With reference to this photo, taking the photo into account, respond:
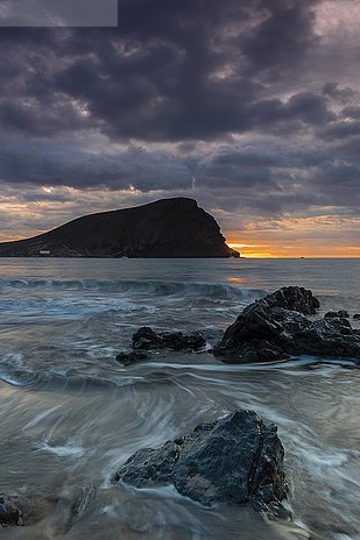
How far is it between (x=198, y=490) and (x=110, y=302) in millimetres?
24462

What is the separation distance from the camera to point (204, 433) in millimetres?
4599

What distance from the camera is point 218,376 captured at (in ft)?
30.0

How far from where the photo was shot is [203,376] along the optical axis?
9.08 metres

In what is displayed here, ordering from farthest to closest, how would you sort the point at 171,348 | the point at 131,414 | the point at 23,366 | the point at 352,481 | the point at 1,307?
the point at 1,307 → the point at 171,348 → the point at 23,366 → the point at 131,414 → the point at 352,481

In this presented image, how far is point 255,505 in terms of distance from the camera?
365 cm

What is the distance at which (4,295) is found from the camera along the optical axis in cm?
3134

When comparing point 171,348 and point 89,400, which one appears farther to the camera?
point 171,348

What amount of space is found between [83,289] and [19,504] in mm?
36575

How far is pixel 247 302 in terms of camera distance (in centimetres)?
2719

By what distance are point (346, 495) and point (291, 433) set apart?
166 centimetres

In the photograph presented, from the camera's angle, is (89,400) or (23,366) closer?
(89,400)

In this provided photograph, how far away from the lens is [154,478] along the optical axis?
4119 millimetres

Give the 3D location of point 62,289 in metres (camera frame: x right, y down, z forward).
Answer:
(-11.50, 1.97, 39.21)

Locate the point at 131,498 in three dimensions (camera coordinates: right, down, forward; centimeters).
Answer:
(-49, 228, 389)

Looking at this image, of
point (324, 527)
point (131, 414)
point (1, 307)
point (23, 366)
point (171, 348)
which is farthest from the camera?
point (1, 307)

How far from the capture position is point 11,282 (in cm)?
4359

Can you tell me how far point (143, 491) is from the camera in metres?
3.98

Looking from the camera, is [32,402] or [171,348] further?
[171,348]

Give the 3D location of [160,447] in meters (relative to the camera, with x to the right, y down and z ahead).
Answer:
(-0.24, 2.20, 4.87)

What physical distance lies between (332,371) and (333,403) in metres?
2.50

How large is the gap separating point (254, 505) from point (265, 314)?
8608 mm

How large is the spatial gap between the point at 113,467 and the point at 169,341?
23.3ft
